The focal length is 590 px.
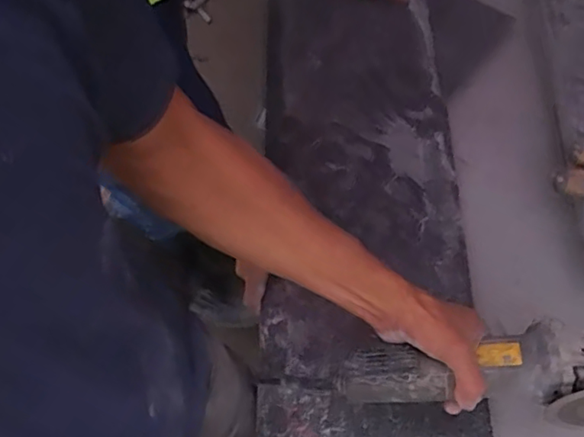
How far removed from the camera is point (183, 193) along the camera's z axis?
0.45m

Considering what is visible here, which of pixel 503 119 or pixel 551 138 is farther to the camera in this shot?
pixel 503 119

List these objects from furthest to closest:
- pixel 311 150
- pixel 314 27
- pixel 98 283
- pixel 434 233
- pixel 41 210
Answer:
pixel 314 27
pixel 311 150
pixel 434 233
pixel 98 283
pixel 41 210

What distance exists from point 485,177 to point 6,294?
0.68 meters

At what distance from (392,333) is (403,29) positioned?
0.60m

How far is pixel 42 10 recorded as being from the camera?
9.70 inches

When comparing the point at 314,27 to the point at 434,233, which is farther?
the point at 314,27

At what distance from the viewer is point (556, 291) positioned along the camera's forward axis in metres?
0.72

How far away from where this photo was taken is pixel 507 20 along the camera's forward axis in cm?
96.3

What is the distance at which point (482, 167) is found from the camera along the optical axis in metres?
0.82

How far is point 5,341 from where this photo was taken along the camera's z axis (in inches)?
9.79

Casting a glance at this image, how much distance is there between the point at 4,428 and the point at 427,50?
819 mm

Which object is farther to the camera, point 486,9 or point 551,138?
point 486,9

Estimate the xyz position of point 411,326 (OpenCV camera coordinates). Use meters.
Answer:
(0.109, 0.098, 0.512)

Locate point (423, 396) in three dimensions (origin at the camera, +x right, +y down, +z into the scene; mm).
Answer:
(123, 165, 517)

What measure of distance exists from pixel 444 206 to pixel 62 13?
59.0 cm

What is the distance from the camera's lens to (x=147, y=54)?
1.082 feet

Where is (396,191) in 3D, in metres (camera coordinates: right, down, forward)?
(0.145, -0.035, 0.792)

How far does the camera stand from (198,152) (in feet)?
1.46

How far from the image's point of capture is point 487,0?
3.235 ft

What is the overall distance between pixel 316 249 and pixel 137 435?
0.21 meters

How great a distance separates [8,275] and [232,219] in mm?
238

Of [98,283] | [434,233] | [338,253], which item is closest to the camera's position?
[98,283]
